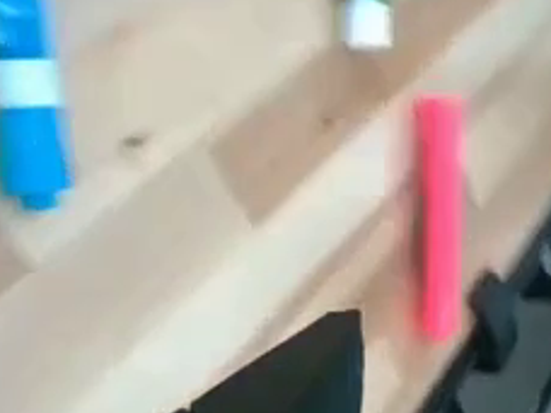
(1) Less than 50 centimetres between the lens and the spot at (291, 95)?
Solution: Yep
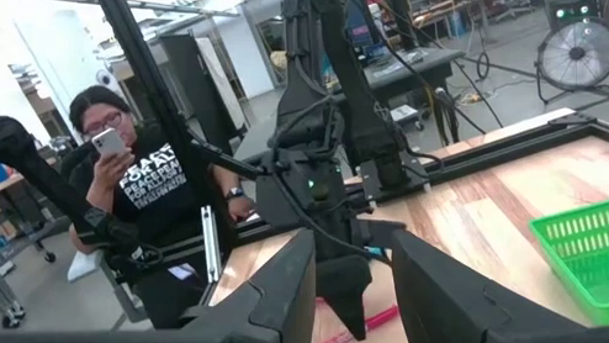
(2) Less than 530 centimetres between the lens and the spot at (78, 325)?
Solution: Yep
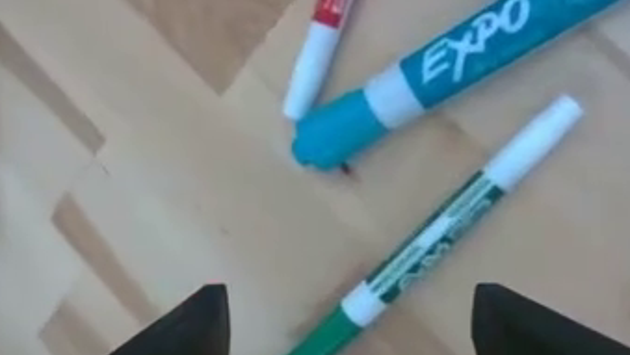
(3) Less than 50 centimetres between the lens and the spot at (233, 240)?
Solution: Yep
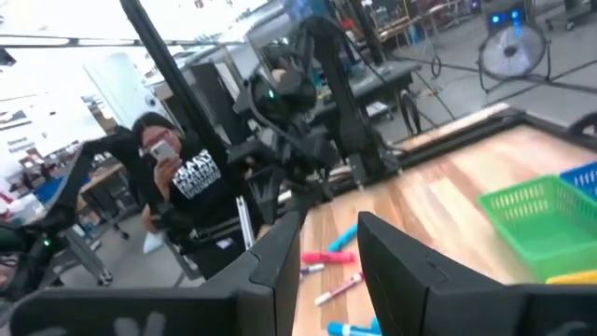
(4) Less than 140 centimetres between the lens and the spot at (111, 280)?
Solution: Nope
